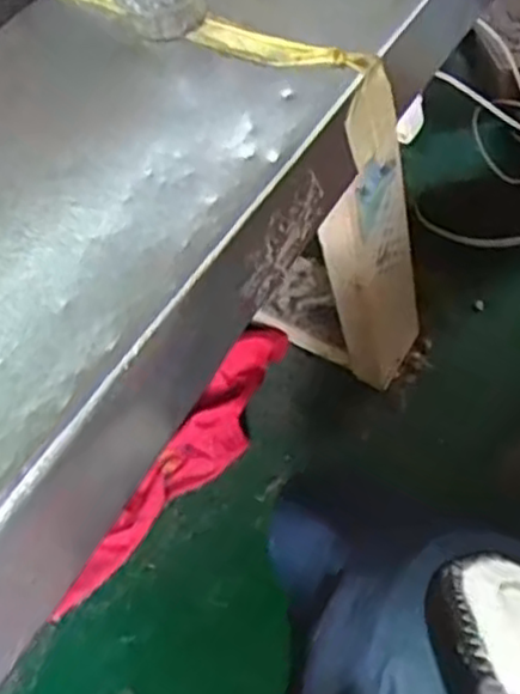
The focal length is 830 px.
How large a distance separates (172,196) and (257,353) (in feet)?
2.363

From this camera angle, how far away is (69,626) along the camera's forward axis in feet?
3.470

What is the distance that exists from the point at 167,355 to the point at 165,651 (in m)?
0.742

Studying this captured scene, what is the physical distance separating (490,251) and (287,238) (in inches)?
32.69

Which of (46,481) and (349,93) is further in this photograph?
(349,93)

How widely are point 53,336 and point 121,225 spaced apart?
6.0 cm

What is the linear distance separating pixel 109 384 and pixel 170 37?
0.213m

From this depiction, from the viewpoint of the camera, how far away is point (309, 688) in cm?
50.7

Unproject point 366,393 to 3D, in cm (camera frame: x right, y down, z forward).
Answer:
(13.9, 5.7, 109.7)

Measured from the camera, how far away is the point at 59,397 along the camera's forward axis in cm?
36.3

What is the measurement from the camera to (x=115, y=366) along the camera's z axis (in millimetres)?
359

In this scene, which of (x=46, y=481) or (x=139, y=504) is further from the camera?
(x=139, y=504)

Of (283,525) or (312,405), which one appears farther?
(312,405)

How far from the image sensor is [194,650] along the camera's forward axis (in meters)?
1.030

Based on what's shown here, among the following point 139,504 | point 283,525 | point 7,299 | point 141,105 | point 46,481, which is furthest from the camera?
point 139,504

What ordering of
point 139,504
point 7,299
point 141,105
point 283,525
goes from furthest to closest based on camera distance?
point 139,504 → point 283,525 → point 141,105 → point 7,299

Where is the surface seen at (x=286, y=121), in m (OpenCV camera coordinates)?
(0.013, -0.112, 0.406)

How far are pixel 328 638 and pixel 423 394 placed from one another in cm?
63.3

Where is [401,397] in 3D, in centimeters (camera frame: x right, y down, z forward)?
(18.5, 6.4, 110.2)

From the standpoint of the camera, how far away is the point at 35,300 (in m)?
0.390

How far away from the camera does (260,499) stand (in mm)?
1090

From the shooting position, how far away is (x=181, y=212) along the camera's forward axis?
39.4 cm

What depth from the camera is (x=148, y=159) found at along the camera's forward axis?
0.416 meters
